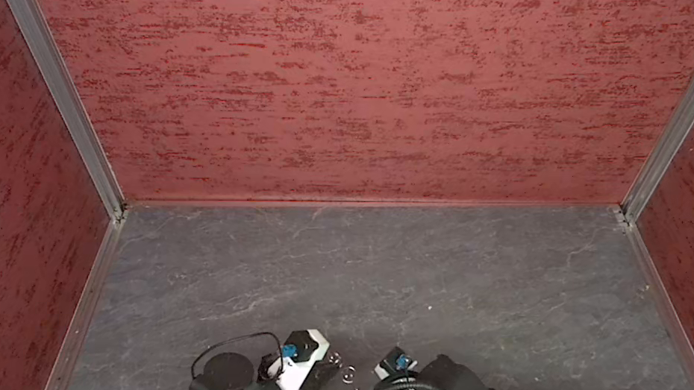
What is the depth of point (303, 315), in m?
1.053
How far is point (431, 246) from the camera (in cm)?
116.6
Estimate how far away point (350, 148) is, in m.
1.145
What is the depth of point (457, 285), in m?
1.106
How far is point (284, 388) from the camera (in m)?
0.702
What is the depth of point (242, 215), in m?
1.219
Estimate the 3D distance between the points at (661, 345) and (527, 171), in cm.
44.4
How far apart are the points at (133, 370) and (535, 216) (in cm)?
90.0
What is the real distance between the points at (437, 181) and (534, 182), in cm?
21.9
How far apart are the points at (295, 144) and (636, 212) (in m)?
0.808
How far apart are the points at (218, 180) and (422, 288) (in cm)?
52.1
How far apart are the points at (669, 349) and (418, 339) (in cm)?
47.5
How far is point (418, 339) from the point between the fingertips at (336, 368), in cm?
28.3
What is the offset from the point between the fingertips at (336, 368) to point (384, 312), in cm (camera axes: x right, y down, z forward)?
8.7, -5.2, 27.2
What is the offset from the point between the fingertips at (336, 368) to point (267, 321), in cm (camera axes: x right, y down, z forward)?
-13.9, -3.8, 25.5
